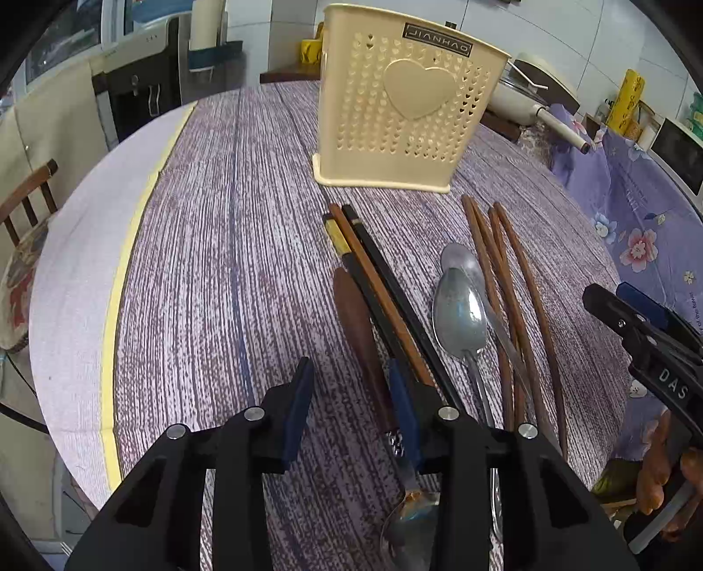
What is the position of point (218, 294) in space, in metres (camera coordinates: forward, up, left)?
(0.144, 0.000, 0.078)

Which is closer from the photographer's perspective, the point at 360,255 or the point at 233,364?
the point at 233,364

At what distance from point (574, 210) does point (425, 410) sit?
0.444m

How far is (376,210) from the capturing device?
205mm

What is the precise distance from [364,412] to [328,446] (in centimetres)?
2.4

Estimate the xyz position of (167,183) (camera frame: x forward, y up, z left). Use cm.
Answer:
(19.9, 10.7, 17.9)

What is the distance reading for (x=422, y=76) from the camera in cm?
13.8

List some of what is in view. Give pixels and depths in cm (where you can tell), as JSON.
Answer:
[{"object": "wooden-handled spoon", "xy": [360, 338], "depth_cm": 13.8}, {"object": "wooden chair", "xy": [27, 198]}, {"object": "cream perforated utensil holder", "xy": [398, 114], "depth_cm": 16.7}]

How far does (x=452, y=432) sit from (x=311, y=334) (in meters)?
0.091

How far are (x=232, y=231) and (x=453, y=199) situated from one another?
0.646 feet

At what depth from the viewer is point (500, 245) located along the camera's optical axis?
20.3 centimetres

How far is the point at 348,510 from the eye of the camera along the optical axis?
92 millimetres

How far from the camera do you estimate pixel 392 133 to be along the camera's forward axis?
7.16 inches

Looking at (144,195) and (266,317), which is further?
(144,195)

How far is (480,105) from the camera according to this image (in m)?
0.159

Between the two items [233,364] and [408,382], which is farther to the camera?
[233,364]

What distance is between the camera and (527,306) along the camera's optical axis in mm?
174

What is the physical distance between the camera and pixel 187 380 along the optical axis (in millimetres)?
113
